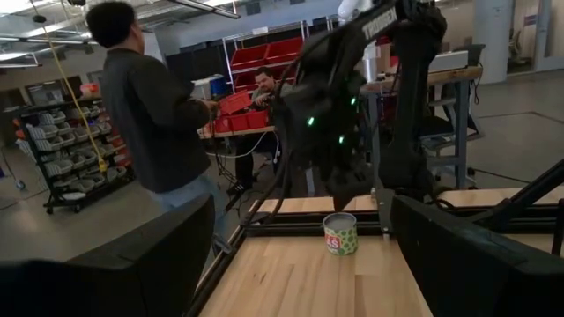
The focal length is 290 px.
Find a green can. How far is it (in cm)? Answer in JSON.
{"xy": [340, 233], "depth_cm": 53.0}
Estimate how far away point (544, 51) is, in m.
4.95
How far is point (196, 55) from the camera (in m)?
4.62
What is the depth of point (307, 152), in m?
0.41
